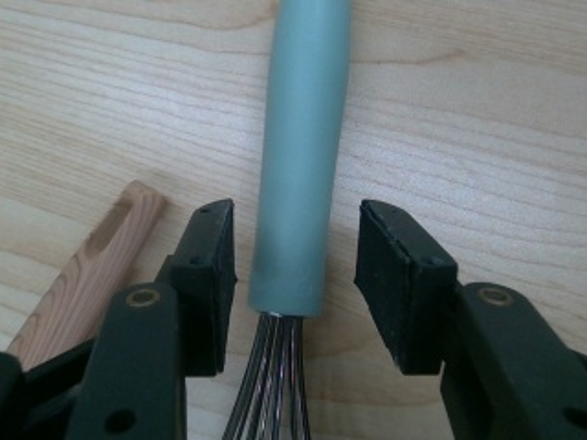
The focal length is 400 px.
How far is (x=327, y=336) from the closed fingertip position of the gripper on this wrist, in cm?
4.1

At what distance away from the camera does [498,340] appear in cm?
6.2

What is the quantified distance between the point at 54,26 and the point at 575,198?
0.640 feet

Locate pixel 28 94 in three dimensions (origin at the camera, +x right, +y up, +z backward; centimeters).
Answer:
(-10.1, 4.8, -14.7)

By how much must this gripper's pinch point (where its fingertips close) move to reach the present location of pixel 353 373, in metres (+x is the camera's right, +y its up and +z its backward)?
(0.017, -0.045, -0.022)

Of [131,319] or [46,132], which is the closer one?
[131,319]

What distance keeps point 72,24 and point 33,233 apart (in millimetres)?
81

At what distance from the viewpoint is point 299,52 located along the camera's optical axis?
3.83 inches

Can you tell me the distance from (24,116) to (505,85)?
174mm

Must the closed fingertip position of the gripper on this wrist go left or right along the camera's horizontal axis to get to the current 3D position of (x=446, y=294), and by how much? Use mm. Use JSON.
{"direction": "right", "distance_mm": 25}

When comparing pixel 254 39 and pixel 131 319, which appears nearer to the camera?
pixel 131 319

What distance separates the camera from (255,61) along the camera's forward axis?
0.464ft

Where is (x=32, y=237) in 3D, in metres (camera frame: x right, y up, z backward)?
(-0.098, -0.007, -0.144)

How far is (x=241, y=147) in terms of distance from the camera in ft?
0.461

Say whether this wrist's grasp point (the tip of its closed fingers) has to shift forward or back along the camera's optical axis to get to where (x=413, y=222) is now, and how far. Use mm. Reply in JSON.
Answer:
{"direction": "back", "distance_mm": 25}

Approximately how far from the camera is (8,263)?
14.4cm

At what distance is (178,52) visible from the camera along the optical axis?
14.3 centimetres

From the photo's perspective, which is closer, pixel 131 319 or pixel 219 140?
pixel 131 319

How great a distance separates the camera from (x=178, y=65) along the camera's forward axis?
143 millimetres

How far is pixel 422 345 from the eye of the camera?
0.080 meters

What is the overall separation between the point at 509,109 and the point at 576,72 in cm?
2.4

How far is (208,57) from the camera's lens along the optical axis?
0.468ft

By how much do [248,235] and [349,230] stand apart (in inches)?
1.37

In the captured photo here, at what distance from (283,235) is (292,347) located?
1.04 inches

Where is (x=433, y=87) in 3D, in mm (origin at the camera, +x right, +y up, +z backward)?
(47, 45, -137)
